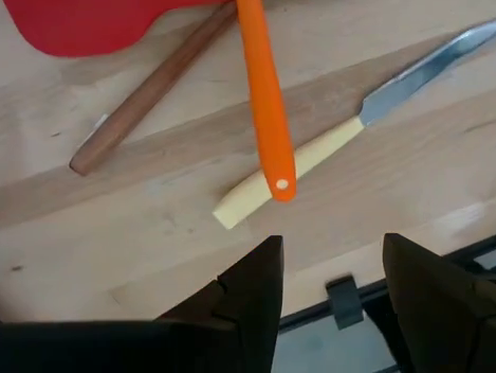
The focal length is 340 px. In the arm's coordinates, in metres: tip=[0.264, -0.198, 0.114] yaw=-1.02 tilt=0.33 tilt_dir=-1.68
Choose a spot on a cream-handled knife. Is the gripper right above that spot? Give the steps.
Cream-handled knife: pixel (248, 196)
Going straight down, the gripper lands at: (282, 152)
Error right in the image ≈ -0.016 m
Error up in the image ≈ -0.044 m
Image right, in the arm's axes = (cos(yaw), sin(yaw)) = (cos(-1.02), sin(-1.02)) = (0.523, -0.852)
Image up, in the arm's axes = (-sin(yaw), cos(yaw)) = (0.852, 0.523)
Move = error right × image right + error up × image up = -0.016 × (0.523, -0.852) + (-0.044) × (0.852, 0.523) = (-0.046, -0.009) m
Goal = tip + move = (0.264, -0.198) + (-0.046, -0.009) = (0.218, -0.207) m
Distance to move = √((-0.046)² + (-0.009)²) = 0.047 m
Lined up (within 0.02 m)? 0.047 ≥ 0.02, so no
